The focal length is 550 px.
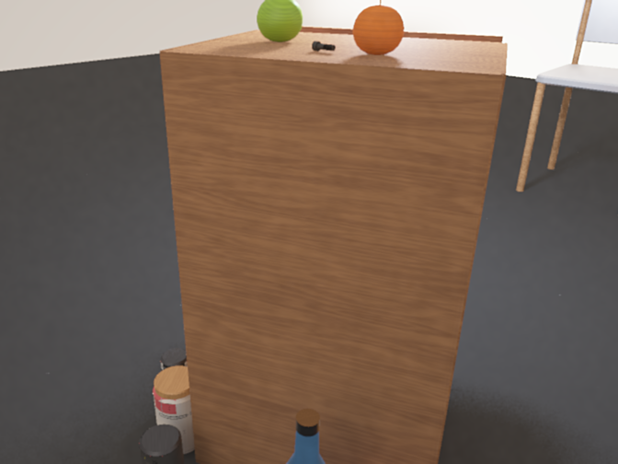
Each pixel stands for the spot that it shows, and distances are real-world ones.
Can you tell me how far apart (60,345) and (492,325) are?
104.9cm

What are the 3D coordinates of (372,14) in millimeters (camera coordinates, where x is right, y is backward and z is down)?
(74, -636, -253)

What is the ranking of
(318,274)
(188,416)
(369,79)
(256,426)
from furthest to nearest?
(188,416)
(256,426)
(318,274)
(369,79)

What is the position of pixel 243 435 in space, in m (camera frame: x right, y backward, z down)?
(-0.109, -0.903, 0.338)

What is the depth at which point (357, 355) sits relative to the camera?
2.496ft

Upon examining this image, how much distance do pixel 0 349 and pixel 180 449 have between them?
24.90 inches

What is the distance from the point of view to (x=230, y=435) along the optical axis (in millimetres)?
914

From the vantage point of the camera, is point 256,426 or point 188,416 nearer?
point 256,426

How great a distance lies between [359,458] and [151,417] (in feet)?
1.47

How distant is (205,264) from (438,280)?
12.84 inches

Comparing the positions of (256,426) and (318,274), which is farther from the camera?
(256,426)

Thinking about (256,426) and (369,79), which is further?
(256,426)

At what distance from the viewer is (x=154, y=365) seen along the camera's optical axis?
120.4 cm

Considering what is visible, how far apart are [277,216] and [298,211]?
32 mm

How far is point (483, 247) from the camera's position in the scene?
5.833ft

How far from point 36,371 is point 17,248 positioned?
65.4 cm

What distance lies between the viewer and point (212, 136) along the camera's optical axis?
69.4 cm

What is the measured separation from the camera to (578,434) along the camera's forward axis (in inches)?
41.88

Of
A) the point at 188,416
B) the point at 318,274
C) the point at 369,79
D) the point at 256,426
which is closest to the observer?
the point at 369,79

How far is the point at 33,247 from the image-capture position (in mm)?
1696

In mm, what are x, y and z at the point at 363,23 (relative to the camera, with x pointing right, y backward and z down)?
(64, -640, -244)

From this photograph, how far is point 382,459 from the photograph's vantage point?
0.82 meters

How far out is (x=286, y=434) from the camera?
86.9cm
